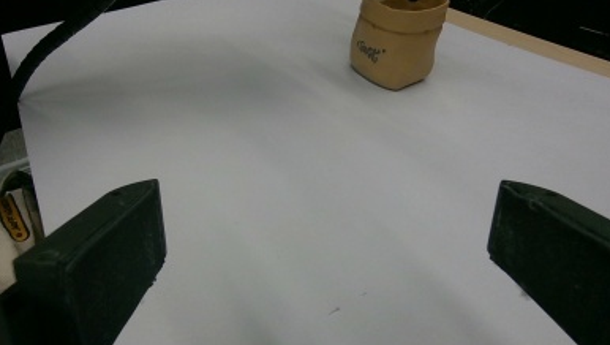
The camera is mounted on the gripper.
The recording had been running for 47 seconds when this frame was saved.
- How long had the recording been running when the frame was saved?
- 47 seconds
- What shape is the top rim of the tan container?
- Roughly round
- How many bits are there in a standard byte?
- Eight bits
- How do the spot at (x=54, y=62) and the cup near (x=397, y=34) compare, which is closer to the camera?
- The cup near (x=397, y=34).
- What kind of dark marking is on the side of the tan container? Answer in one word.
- Writing
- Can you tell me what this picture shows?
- Two dark gripper fingers reach over a pale tabletop, with a tan, bag-like container standing near the far edge.
- what depth is the spot at (x=169, y=173) at
- ~25.4 cm.
- The spot at (x=81, y=35): less than 100 cm from camera?
- Yes.
- Which lies at the greater depth: the spot at (x=323, y=34) or the spot at (x=209, y=214)?
- The spot at (x=323, y=34).
